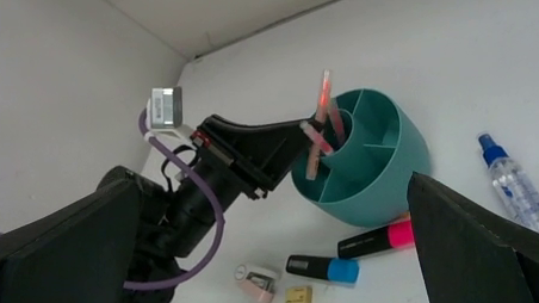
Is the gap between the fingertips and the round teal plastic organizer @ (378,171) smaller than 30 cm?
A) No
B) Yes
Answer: A
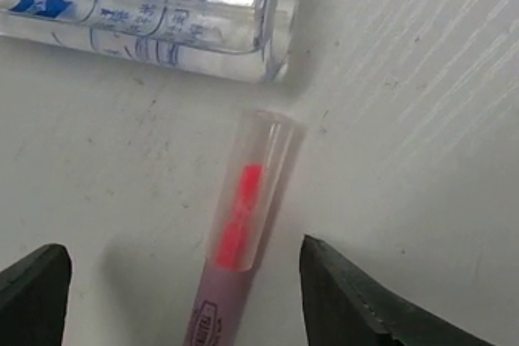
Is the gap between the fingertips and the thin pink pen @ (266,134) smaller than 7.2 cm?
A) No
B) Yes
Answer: B
